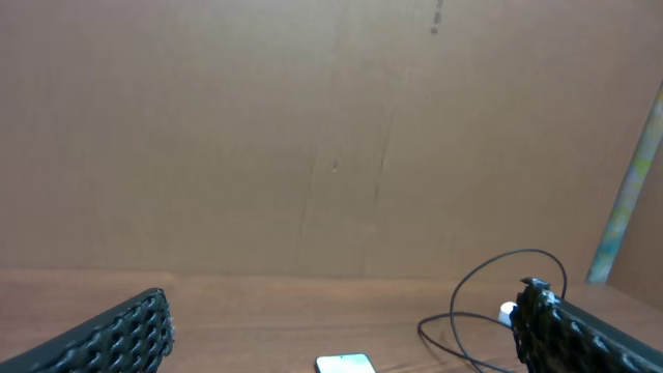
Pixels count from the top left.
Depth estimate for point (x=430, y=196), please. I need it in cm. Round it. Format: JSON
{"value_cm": 73}
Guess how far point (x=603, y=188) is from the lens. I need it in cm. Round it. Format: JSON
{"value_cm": 87}
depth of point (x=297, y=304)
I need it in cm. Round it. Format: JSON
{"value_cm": 58}
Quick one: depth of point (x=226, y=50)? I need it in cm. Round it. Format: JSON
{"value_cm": 56}
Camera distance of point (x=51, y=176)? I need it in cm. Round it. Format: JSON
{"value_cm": 53}
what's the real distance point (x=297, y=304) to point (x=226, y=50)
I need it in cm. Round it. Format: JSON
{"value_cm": 44}
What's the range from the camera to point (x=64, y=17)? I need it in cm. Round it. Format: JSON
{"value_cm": 49}
